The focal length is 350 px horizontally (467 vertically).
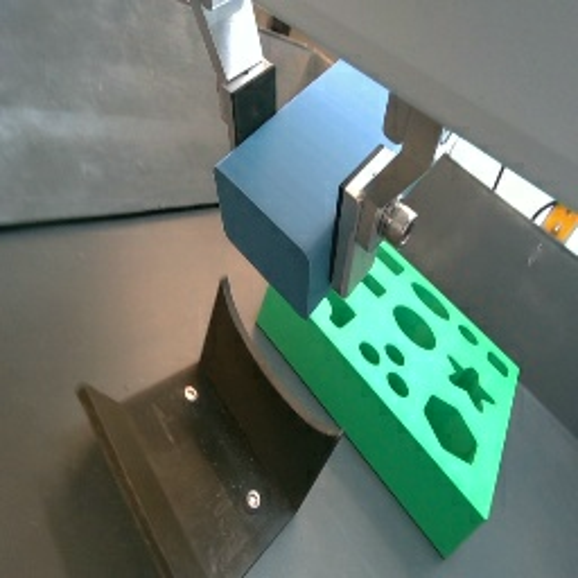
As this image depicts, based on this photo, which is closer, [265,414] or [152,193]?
[265,414]

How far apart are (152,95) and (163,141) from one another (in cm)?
4.1

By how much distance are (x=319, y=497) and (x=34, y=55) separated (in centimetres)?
39.2

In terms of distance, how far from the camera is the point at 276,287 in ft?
0.460

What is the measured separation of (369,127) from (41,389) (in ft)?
0.794

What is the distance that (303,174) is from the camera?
0.128m

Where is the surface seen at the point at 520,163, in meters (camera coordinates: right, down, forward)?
(0.041, -0.016, 0.061)

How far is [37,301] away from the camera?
10.86 inches

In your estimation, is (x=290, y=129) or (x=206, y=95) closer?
(x=290, y=129)

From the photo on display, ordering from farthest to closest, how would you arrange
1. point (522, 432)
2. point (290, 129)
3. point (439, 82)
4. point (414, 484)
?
1. point (522, 432)
2. point (414, 484)
3. point (290, 129)
4. point (439, 82)

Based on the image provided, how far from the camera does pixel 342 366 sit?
12.16 inches

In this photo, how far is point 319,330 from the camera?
318 mm

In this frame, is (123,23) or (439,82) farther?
(123,23)

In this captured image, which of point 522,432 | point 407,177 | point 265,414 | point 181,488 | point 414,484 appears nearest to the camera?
point 407,177

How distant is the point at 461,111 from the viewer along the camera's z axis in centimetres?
6.4

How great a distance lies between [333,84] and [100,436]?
184mm

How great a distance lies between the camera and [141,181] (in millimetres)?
393

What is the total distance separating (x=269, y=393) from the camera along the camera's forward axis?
0.806 feet

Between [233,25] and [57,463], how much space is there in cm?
21.2

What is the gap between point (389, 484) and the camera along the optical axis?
30.0 cm

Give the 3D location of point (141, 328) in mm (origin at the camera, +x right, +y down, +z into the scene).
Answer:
(-121, 26, 301)

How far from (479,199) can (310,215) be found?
522mm

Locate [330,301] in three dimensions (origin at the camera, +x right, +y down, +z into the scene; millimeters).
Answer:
(51, 10, 370)
